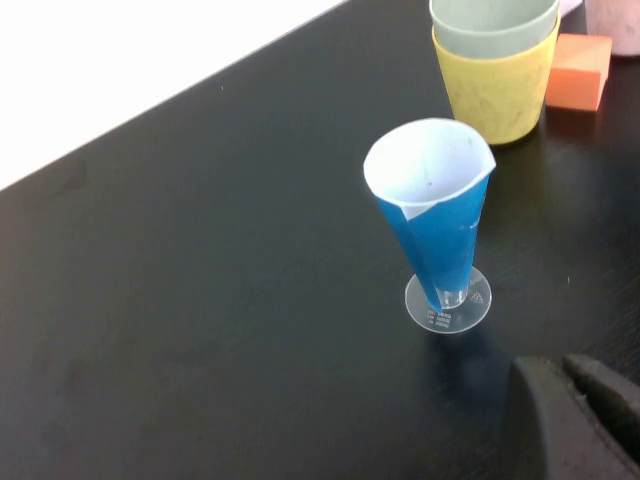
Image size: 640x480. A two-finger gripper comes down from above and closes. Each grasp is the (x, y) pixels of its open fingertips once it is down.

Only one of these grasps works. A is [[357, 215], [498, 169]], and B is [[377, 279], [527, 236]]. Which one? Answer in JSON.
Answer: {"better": "A", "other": "slips"}

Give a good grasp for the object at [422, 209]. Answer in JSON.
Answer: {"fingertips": [[353, 213], [515, 187]]}

